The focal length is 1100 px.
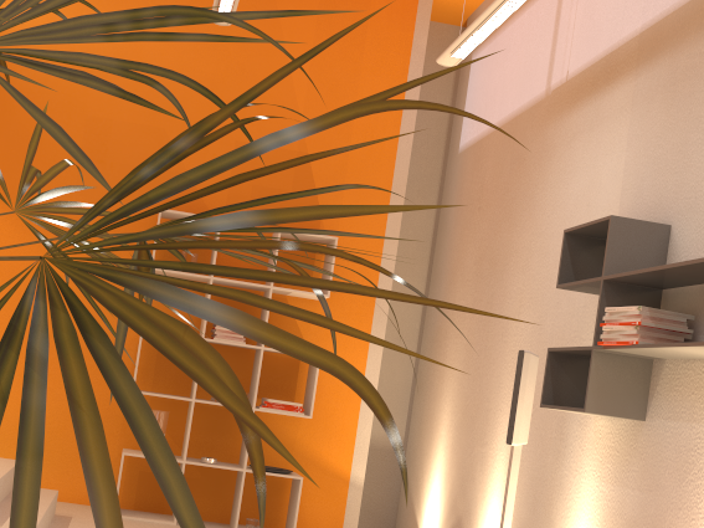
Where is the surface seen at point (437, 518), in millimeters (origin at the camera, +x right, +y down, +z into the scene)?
(539, 1604, 6917)

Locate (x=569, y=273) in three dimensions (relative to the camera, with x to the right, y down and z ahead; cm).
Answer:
(95, 5, 494)

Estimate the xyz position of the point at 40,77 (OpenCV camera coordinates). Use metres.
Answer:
(-2.10, -1.26, 7.37)

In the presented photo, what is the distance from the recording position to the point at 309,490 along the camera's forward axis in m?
7.48

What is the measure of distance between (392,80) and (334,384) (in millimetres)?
2165

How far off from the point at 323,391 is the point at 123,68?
5.69 metres

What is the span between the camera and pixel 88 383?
3.79 ft

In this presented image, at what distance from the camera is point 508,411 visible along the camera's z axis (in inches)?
236

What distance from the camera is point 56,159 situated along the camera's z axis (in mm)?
7343

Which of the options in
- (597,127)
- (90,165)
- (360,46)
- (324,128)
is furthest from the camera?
(360,46)

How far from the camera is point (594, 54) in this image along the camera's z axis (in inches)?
224

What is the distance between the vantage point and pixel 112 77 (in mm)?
7466

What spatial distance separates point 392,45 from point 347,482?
10.1 feet

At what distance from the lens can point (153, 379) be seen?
734 centimetres

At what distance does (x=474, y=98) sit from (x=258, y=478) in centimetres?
682

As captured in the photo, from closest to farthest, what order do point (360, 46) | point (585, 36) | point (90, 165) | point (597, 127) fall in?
point (90, 165) < point (597, 127) < point (585, 36) < point (360, 46)

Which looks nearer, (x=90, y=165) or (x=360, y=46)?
(x=90, y=165)

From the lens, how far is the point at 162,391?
7.34 metres

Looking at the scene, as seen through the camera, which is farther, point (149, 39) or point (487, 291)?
point (487, 291)

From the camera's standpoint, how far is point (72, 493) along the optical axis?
7163 mm

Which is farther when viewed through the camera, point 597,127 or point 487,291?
point 487,291

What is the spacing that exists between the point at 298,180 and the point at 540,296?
2.39m

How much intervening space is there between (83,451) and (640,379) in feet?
12.1
